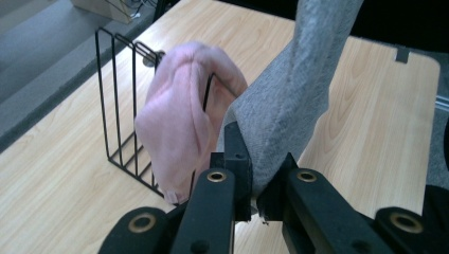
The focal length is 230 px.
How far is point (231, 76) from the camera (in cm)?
23.8
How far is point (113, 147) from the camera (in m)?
0.375
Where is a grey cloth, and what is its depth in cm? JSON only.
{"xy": [276, 110], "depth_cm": 8.1}
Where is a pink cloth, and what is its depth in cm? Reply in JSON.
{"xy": [177, 129], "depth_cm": 20.2}
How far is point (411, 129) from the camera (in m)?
0.364
